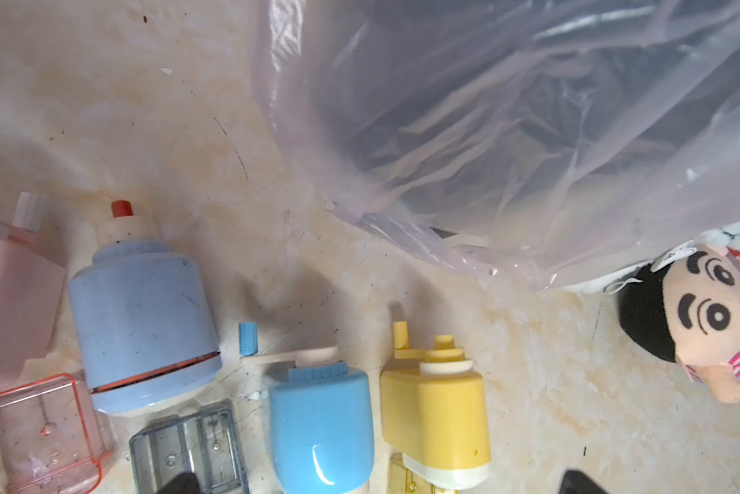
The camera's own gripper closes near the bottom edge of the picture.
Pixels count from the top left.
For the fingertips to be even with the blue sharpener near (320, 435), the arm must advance 3.0 inches.
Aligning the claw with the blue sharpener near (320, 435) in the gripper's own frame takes 1.2 inches left and 2.5 inches down.
